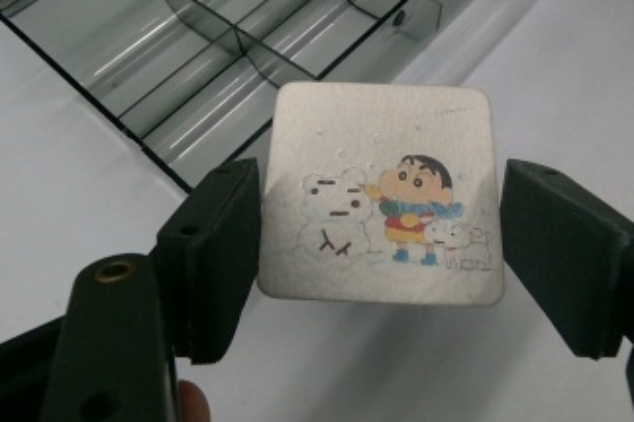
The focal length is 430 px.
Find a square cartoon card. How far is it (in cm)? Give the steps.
Position in the image: (381, 234)
Opposite edges: (266, 189), (498, 197)
Size in pixels = sqrt((498 - 266)**2 + (197 - 189)**2) = 232 px
Real size ~ 5.2 cm
Depth = focal length * real size / size in pixels = 430 * 5.2 / 232 = 9.6 cm
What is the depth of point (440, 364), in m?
0.134
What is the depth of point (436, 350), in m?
0.136
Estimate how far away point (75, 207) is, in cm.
17.1
